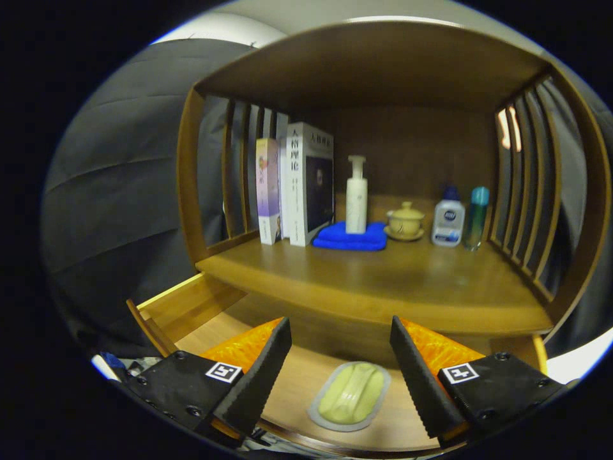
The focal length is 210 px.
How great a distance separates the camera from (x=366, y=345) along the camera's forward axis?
0.240 meters

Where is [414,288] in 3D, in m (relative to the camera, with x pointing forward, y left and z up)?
(0.221, -0.130, -0.082)

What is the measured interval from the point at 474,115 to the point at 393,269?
18.15 inches

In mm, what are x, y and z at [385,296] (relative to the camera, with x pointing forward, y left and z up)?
(214, -87, -87)

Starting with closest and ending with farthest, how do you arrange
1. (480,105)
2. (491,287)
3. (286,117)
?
(491,287), (480,105), (286,117)

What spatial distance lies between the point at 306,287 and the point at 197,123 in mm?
355

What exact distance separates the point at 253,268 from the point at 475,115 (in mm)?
601

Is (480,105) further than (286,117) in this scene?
No

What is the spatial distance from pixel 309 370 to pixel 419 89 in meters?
0.573

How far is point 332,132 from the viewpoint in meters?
0.490

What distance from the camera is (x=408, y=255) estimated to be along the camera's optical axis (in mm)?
320

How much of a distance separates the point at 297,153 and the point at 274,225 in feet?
0.546

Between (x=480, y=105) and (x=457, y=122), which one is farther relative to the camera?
(x=457, y=122)

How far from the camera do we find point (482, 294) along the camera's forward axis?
0.573 ft

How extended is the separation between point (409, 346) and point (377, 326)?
3.62 inches

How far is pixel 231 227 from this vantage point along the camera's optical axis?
1.361ft

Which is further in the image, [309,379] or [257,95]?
[257,95]

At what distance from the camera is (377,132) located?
438 mm

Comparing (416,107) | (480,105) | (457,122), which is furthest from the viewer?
(416,107)

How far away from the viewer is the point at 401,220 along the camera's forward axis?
37.9 cm

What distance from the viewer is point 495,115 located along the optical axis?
246mm

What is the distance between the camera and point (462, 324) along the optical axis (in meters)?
0.139

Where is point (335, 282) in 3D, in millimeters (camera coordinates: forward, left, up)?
(260, -36, -78)
